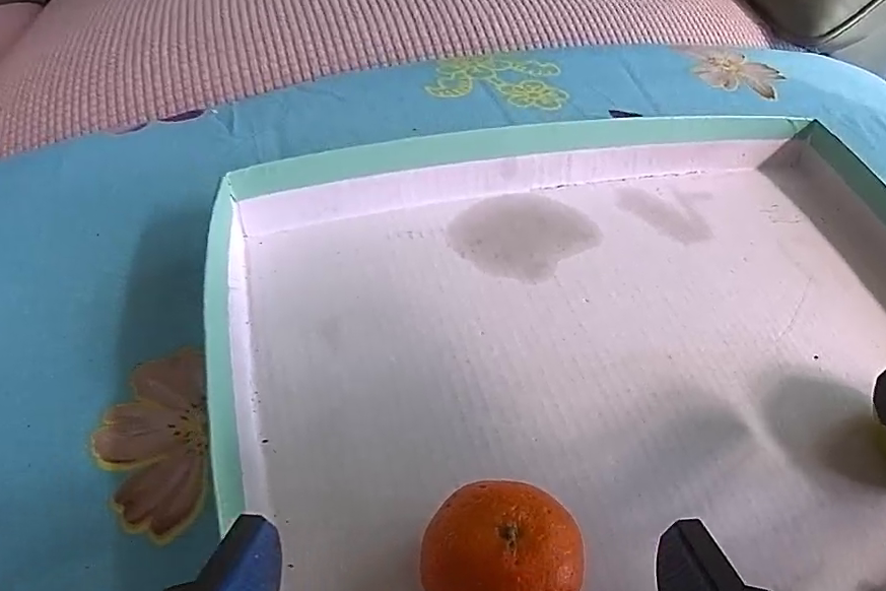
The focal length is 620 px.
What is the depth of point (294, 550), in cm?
16.0
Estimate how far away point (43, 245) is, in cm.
23.4
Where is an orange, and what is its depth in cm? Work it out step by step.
Pixel: (500, 554)
Opposite edges: (420, 561), (584, 561)
Size in the image = 584 - 420 = 164 px
Real size: about 3.7 cm
Distance = focal length * real size / size in the image = 620 * 3.7 / 164 = 14.0 cm
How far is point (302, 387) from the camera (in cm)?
19.3
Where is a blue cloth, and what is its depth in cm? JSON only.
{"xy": [60, 266], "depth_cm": 22.6}
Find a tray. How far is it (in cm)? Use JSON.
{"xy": [653, 321], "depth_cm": 21.6}
